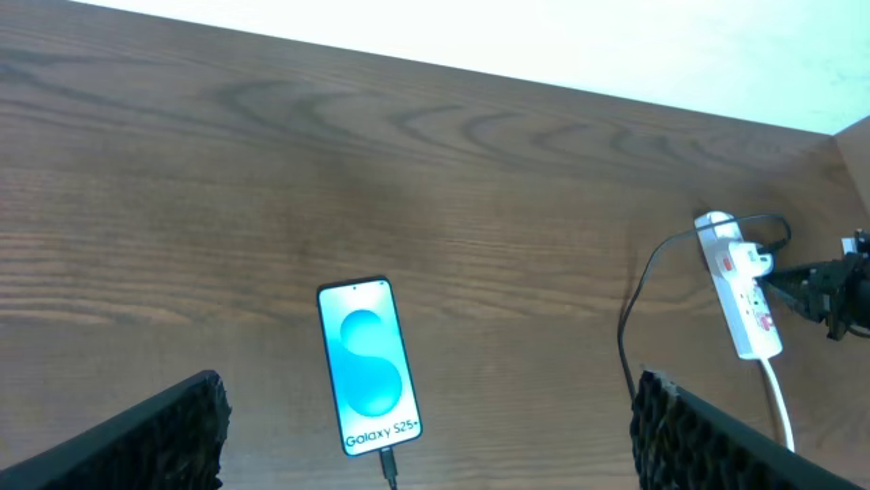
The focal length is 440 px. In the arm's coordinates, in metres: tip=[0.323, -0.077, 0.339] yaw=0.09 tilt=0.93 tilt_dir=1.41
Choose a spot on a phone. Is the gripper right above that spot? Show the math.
Phone: pixel (370, 372)
Spot straight below the gripper: (313, 436)
Gap right in the picture ~ 0.046 m
Gap up in the picture ~ 0.057 m
Picture right, in the arm's axes = (cos(yaw), sin(yaw)) = (cos(0.09), sin(0.09)) = (0.996, 0.090)
Picture up, in the arm's axes = (-sin(yaw), cos(yaw)) = (-0.090, 0.996)
Move = gap right * picture right + gap up * picture up = 0.046 * (0.996, 0.090) + 0.057 * (-0.090, 0.996) = (0.041, 0.061) m
Goal = tip + move = (0.323, -0.077) + (0.041, 0.061) = (0.364, -0.016) m
Distance to move = sqrt(0.041**2 + 0.061**2) = 0.073 m
Lined up (within 0.02 m)? 0.073 >= 0.02, so no
